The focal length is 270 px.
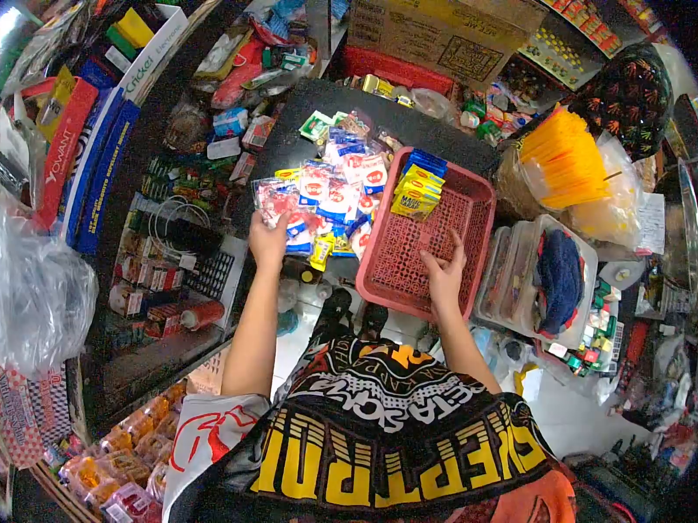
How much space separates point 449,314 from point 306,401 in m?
0.25

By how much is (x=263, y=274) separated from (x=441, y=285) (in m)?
0.26

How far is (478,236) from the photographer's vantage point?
477 millimetres

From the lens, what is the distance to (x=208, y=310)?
577 millimetres

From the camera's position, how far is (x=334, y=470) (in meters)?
0.14

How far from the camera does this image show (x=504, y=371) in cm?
98.1

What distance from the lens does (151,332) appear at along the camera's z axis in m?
0.44

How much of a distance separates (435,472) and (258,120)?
0.68 metres

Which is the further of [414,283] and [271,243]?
[414,283]

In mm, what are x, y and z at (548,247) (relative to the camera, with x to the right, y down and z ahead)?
(292, -21, 312)

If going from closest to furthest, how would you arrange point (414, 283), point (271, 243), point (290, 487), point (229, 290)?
1. point (290, 487)
2. point (271, 243)
3. point (414, 283)
4. point (229, 290)

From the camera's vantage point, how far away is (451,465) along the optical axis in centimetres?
14.4

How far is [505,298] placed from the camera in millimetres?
384

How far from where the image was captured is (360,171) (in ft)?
1.49

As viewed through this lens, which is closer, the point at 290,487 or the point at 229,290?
the point at 290,487

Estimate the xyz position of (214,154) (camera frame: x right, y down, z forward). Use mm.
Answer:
(-320, -263, 554)

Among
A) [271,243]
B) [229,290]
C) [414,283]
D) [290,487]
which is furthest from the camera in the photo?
[229,290]

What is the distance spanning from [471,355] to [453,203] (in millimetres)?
314

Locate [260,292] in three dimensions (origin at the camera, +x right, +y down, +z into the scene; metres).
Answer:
(-0.124, 0.044, 0.361)

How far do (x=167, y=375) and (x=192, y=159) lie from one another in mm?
543

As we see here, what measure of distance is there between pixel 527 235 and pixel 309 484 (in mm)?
434

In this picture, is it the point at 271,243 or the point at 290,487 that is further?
the point at 271,243

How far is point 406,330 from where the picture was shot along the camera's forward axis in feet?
3.88
